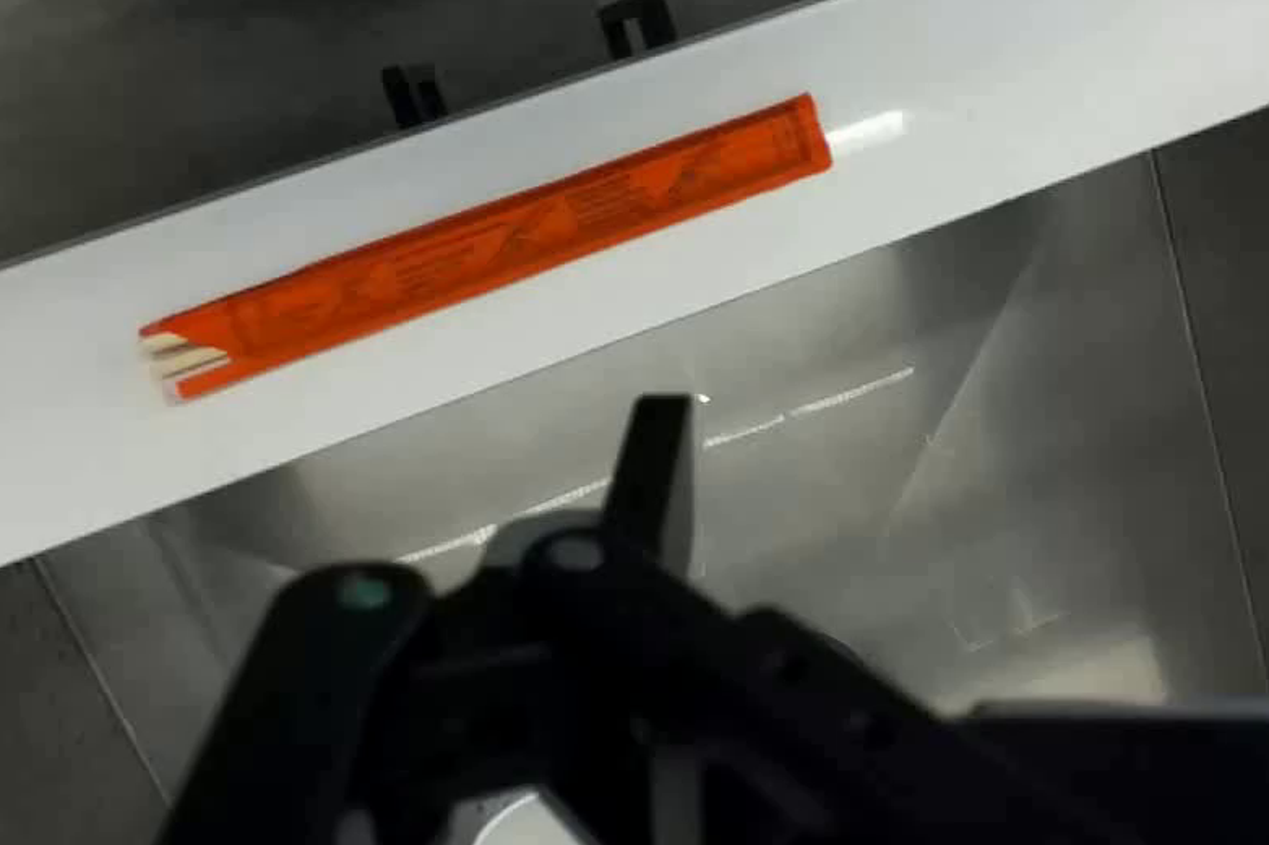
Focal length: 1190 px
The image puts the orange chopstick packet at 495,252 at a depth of 377mm.
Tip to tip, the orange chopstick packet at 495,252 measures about 222mm.
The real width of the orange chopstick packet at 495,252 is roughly 26mm.
